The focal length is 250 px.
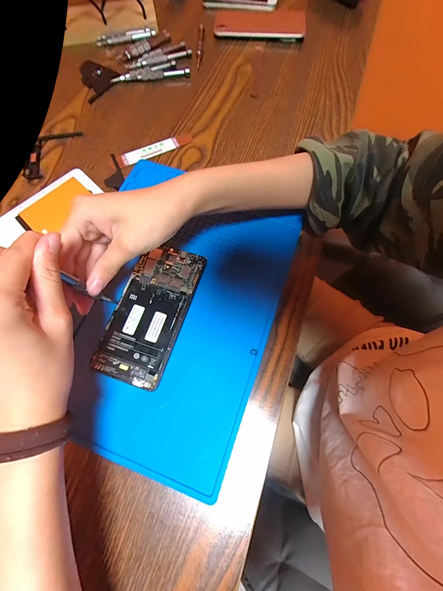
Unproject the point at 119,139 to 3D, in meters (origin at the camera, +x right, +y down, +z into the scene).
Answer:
(-0.145, -0.221, 0.352)

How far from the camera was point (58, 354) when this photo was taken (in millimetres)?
156

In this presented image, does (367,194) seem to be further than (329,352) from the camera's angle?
No

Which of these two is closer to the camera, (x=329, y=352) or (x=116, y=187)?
(x=116, y=187)

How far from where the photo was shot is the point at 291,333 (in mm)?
258

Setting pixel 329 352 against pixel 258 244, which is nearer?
pixel 258 244

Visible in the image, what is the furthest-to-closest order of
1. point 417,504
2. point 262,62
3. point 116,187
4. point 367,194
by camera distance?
point 262,62 > point 116,187 > point 367,194 > point 417,504

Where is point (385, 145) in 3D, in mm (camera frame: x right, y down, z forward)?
(169, -154, 255)

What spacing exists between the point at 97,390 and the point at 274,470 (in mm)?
367

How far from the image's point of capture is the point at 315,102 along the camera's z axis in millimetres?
374

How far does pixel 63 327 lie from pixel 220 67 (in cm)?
46.9

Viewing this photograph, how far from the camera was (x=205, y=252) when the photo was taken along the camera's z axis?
0.939 ft

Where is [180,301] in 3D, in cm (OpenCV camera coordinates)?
(-4.3, 0.6, 26.3)

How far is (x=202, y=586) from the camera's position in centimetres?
19.3

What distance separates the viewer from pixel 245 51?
0.41 meters

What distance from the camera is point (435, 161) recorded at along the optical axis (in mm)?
217

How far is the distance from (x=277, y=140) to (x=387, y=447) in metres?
0.39

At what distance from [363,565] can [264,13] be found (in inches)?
29.64

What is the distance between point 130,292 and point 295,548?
0.46 meters

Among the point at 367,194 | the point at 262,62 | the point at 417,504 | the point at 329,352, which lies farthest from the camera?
the point at 329,352

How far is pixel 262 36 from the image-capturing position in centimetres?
41.3

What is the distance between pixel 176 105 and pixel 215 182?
0.841 feet

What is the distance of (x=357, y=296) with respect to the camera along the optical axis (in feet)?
2.00
